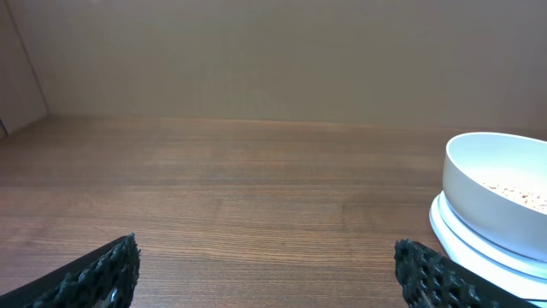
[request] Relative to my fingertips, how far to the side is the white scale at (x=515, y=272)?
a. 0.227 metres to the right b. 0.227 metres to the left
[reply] a
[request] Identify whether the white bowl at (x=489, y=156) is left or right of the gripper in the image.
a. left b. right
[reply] b
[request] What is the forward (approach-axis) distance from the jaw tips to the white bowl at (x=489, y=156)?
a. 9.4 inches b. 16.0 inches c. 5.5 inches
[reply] a
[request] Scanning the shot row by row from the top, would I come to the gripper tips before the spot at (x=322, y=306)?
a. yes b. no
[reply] a
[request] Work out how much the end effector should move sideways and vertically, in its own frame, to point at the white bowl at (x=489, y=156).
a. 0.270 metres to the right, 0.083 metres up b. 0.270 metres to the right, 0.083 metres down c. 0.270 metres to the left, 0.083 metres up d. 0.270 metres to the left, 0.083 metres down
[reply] b
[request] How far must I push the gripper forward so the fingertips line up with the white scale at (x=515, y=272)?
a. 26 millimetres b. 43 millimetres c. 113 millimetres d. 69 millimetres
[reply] c
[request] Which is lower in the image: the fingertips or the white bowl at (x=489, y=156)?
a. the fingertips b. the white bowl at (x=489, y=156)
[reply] a
